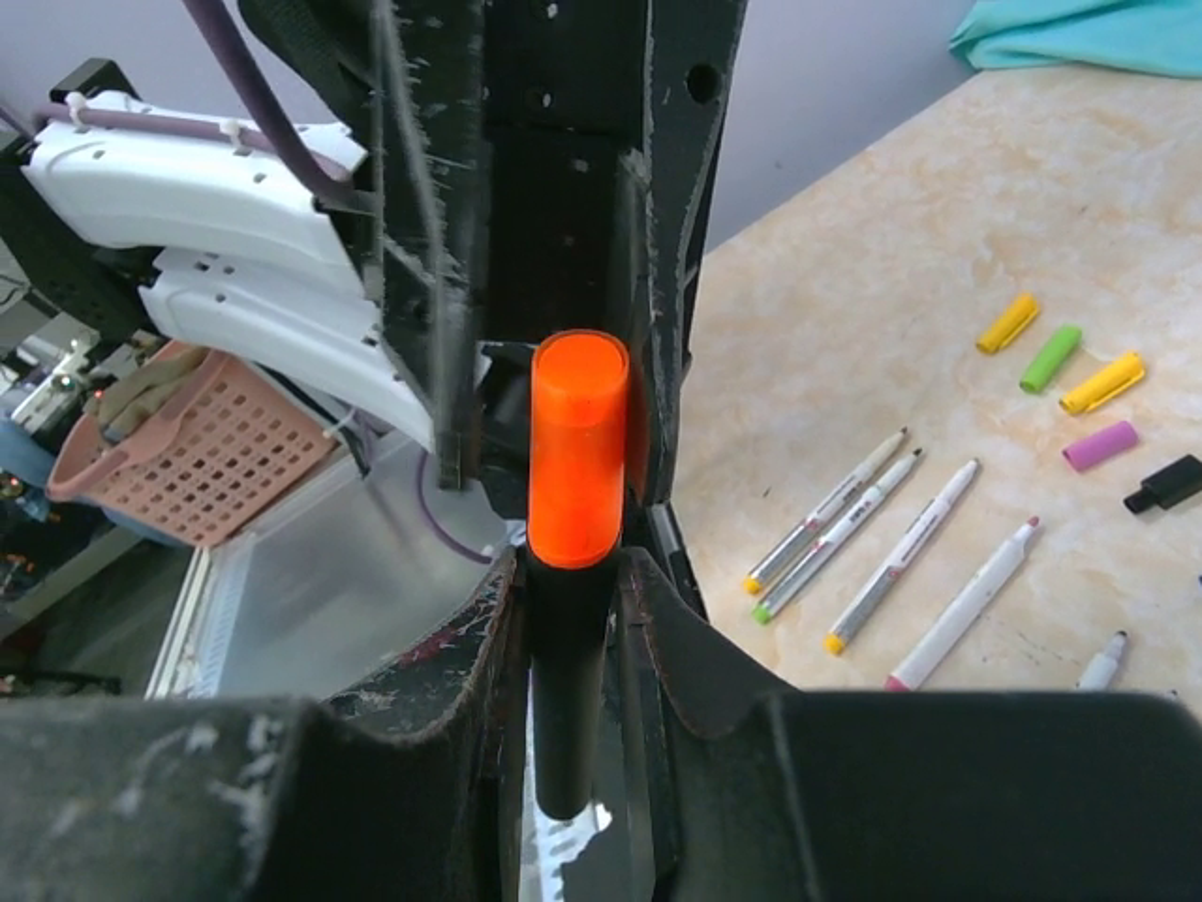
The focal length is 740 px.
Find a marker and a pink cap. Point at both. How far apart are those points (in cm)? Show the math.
Marker: at (891, 572), depth ≈ 37.6 cm
Pink cap: at (1099, 446), depth ≈ 35.4 cm
Gap in the image plane ≈ 11.4 cm
Depth gap = 37.6 − 35.4 = 2.2 cm
Distance = √(gap in the image plane² + depth gap²) = √(11.4² + 2.2²) = 11.6 cm
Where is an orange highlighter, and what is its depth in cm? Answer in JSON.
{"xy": [583, 367], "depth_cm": 11.3}
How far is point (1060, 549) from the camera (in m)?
0.344
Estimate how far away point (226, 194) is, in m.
0.319
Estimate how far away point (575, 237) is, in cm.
17.4
